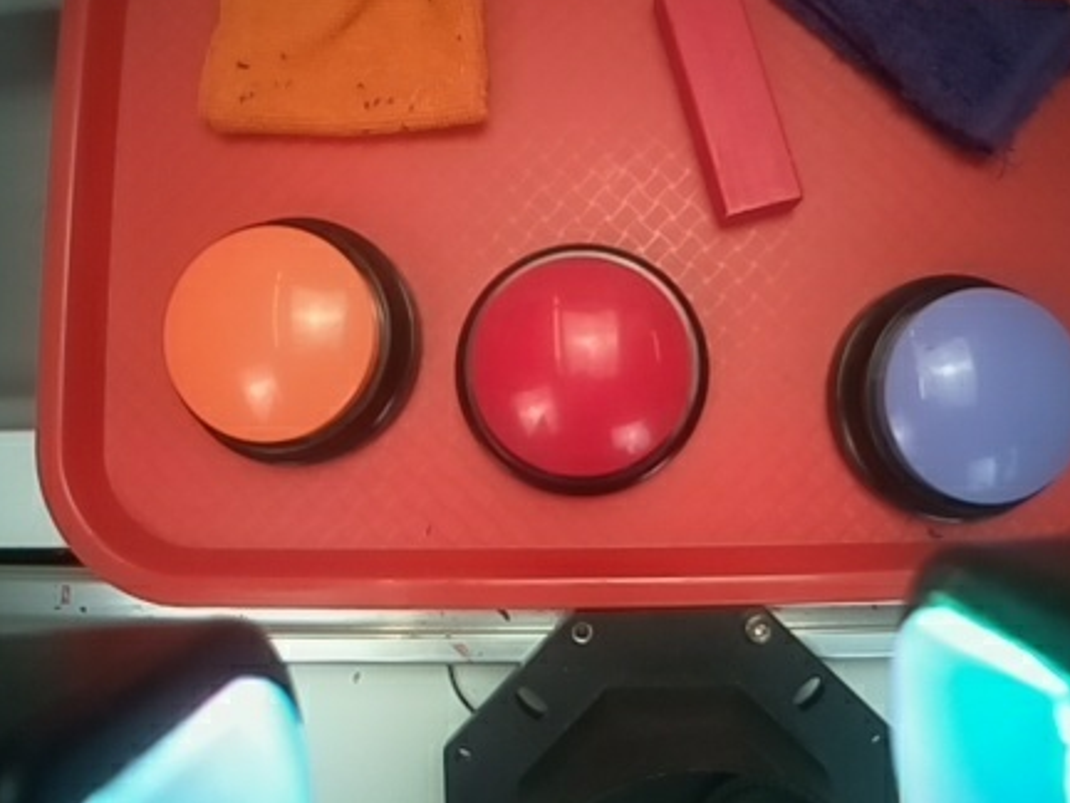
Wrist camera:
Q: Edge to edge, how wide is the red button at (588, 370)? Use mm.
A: 80 mm
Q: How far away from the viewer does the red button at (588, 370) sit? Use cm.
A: 26.3 cm
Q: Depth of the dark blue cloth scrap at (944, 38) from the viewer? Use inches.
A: 11.5 in
